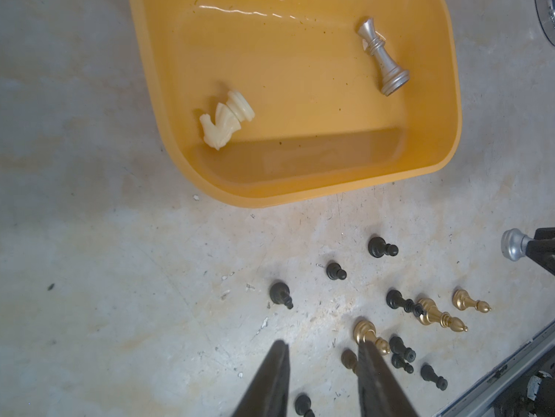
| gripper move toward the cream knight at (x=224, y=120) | 0.07 metres left, 0.06 metres up and 0.13 metres forward. |
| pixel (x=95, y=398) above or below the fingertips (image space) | Below. |
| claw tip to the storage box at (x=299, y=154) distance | 0.16 metres. |
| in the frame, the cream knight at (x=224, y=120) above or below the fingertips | Above. |
